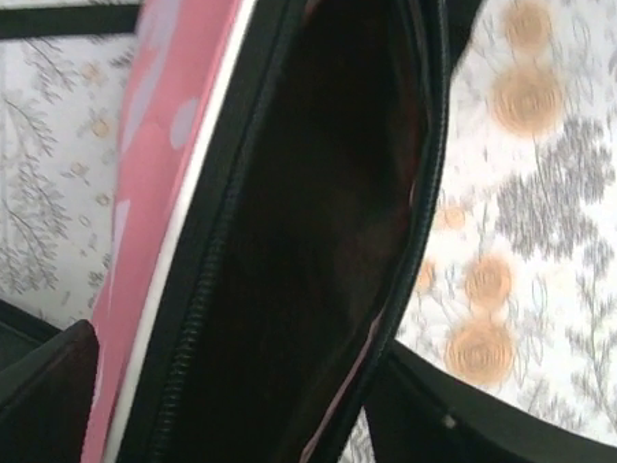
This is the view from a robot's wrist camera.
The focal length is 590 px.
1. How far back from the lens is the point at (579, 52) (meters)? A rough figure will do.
The camera is 0.36 m from the point at (579, 52).
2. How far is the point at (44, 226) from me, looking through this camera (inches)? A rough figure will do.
Depth: 13 in.
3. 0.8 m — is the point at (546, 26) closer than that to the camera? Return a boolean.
True
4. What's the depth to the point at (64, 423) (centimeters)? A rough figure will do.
I'd say 11 cm.
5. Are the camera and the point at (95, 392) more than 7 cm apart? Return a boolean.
True
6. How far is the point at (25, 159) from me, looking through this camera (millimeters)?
I'd estimate 324 mm.
